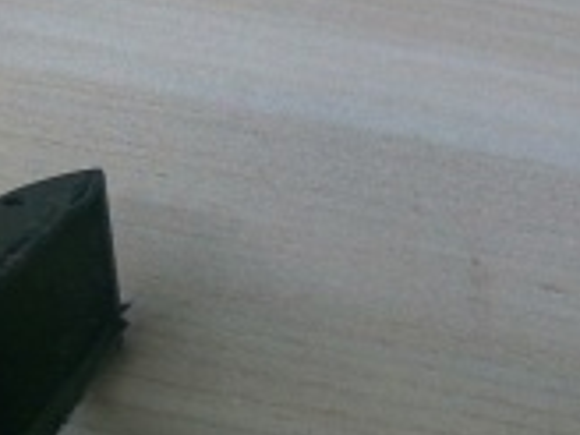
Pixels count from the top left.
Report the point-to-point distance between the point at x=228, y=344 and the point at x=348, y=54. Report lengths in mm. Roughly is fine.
47mm
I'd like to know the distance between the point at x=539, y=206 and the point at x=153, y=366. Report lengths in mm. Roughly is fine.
55mm
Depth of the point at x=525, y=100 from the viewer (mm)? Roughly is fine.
110mm
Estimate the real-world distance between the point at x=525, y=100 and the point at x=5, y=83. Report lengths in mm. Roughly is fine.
79mm
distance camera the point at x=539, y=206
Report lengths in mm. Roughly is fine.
104mm
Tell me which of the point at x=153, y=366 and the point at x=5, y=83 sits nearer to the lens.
The point at x=153, y=366
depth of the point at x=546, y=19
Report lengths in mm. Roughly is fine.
115mm
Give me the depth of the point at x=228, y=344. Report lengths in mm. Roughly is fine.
102mm
